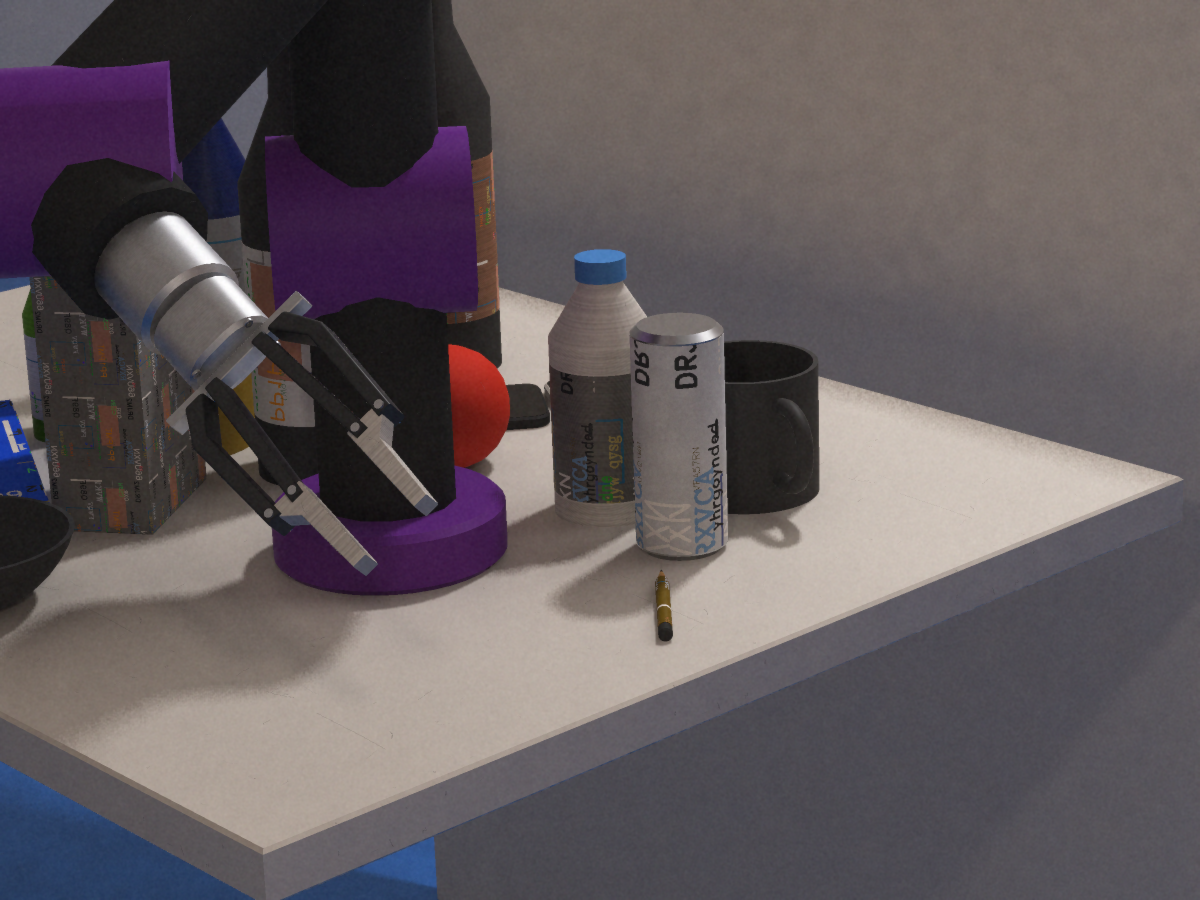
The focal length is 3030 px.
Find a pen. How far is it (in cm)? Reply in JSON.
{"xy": [663, 608], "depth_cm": 164.1}
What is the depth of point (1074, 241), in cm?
203.0
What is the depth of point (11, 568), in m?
1.648
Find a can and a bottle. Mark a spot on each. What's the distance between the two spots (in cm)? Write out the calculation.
Can: pixel (679, 435), depth ≈ 170.0 cm
Bottle: pixel (594, 395), depth ≈ 175.8 cm
Difference across the image ≈ 5.3 cm
Depth difference = 175.8 − 170.0 = 5.8 cm
Total distance = √(difference across the image² + depth difference²) = √(5.3² + 5.8²) = 7.9 cm
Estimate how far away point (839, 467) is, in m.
1.870
